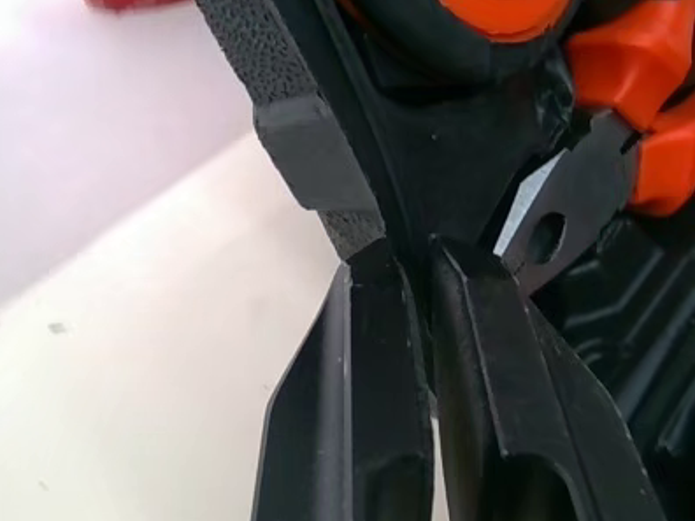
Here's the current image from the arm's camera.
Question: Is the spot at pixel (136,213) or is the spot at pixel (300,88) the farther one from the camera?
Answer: That would be the spot at pixel (136,213).

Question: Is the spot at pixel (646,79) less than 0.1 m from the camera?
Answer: Nope.

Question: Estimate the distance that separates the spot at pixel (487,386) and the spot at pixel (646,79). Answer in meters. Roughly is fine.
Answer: Straight line: 0.09 m.

